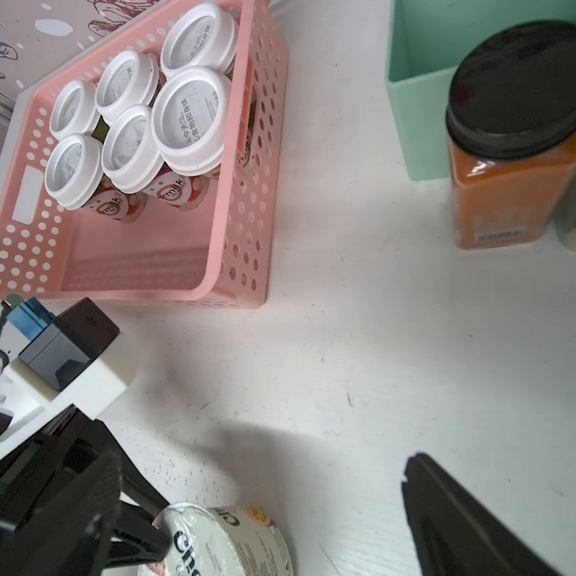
Compared with panning right, does panning the camera left carry more or less chance of the pink basket at pixel 178,257 blocking the middle of the view? Answer: More.
If the pink basket at pixel 178,257 swapped spots with whatever lies at the centre of the frame, would the pink basket at pixel 178,257 head right or left? Answer: Right.
